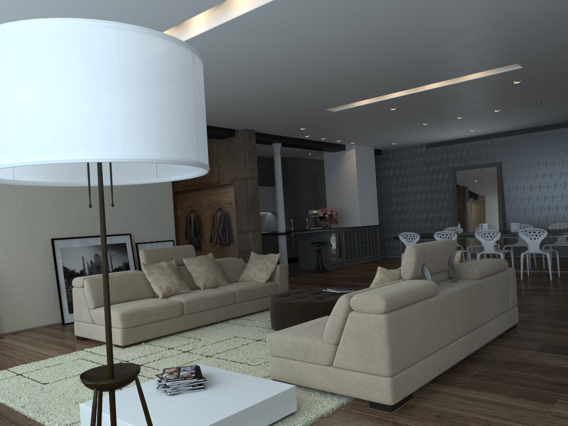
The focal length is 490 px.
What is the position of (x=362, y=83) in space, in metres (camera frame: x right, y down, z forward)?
(1.07, -1.77, 6.73)

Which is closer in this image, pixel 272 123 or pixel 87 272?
pixel 87 272

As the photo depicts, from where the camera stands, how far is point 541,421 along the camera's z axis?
2.69m

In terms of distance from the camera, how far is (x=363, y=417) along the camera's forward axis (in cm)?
288

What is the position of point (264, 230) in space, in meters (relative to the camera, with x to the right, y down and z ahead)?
(-0.57, 0.50, 14.13)

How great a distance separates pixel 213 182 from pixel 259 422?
769 cm

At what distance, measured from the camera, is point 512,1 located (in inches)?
171

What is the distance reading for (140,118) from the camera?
1.31 m

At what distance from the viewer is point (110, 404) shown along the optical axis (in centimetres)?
156

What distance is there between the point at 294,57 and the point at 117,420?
13.7ft

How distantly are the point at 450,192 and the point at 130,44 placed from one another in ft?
40.3

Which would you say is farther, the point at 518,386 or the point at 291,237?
the point at 291,237

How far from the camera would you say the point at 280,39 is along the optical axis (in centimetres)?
493

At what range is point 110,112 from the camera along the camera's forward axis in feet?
4.17

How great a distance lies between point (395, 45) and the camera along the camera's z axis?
17.4ft

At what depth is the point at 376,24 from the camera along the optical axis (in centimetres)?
469

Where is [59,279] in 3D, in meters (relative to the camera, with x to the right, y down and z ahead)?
(-2.97, 0.88, 6.49)

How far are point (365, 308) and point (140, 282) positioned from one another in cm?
345

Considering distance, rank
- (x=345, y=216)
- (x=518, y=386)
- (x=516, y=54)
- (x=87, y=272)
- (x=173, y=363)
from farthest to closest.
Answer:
(x=345, y=216) > (x=87, y=272) > (x=516, y=54) > (x=173, y=363) > (x=518, y=386)

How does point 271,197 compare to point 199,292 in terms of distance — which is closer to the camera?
point 199,292

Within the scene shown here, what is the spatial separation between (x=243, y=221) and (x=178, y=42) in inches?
321

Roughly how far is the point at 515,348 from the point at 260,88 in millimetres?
4419

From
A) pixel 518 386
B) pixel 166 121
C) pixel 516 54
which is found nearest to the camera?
pixel 166 121
